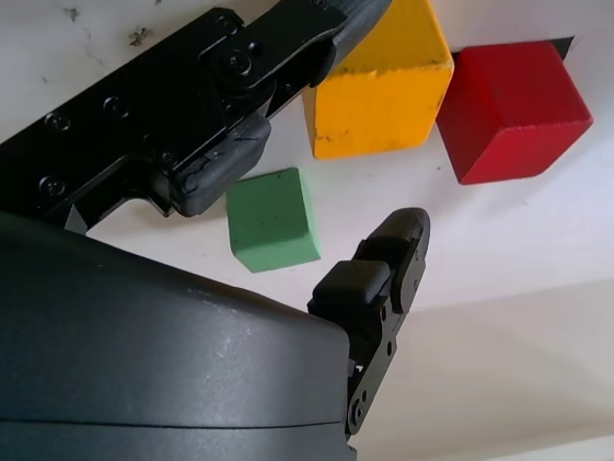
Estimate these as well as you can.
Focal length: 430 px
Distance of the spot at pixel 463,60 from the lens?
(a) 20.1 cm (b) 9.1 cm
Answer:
a
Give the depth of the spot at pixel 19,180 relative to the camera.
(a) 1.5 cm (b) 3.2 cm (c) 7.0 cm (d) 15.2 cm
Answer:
c
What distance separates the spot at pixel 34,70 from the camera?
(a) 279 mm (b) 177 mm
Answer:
b
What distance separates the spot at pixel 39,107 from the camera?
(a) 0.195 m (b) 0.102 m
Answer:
a
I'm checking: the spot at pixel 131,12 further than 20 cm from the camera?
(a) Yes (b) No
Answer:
b
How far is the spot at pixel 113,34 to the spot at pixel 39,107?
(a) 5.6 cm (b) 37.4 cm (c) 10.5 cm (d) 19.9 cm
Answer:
a
